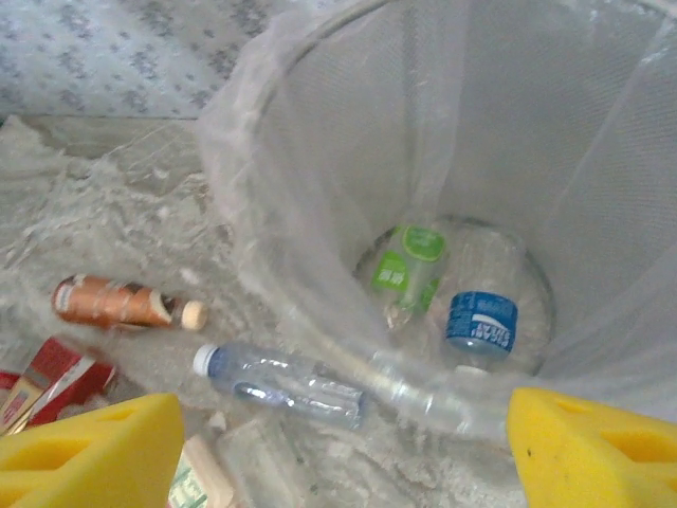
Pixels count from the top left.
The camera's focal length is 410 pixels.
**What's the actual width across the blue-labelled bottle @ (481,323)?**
5.4 cm

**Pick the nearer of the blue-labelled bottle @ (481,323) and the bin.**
The bin

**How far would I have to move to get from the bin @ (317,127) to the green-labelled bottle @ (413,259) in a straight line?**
19.0 cm

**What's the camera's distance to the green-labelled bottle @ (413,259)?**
41.1 cm

